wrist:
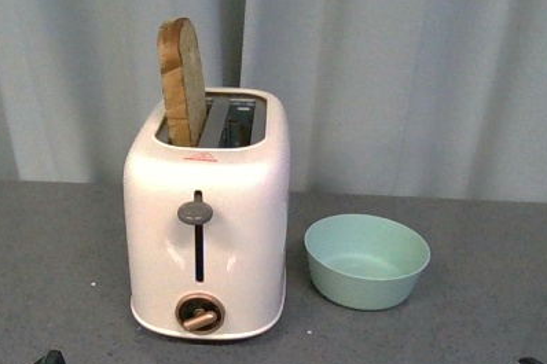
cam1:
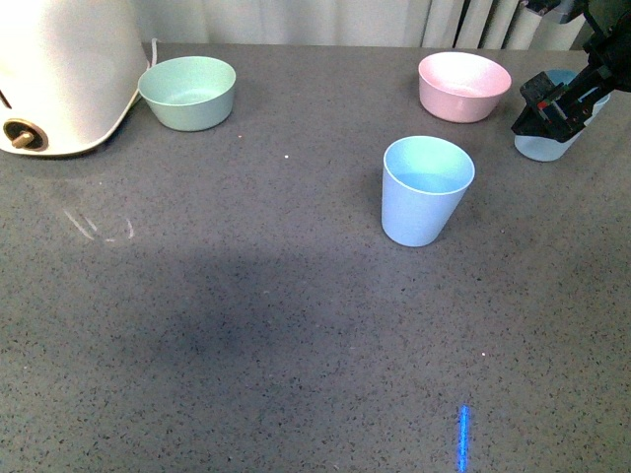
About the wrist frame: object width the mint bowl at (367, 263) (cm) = 11.3
